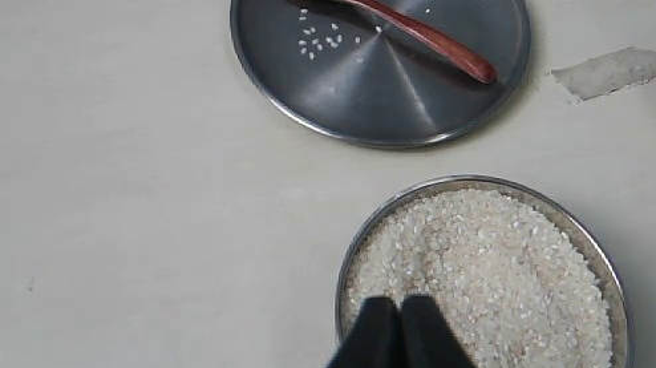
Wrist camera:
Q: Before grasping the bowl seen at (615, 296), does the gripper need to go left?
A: nope
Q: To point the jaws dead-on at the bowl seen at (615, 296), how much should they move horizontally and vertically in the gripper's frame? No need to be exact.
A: right: 4 in, down: 4 in
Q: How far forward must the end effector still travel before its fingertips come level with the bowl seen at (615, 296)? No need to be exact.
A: 7 in
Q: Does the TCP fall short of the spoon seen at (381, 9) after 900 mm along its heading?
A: nope
